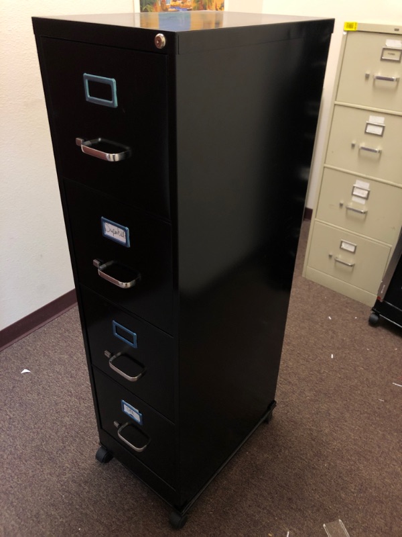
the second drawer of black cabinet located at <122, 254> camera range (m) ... 1.5
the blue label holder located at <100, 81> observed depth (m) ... 1.3
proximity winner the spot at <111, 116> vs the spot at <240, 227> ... spot at <111, 116>
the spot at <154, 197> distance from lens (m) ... 1.4
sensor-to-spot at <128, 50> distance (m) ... 1.2
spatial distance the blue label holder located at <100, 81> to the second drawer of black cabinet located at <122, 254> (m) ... 0.4
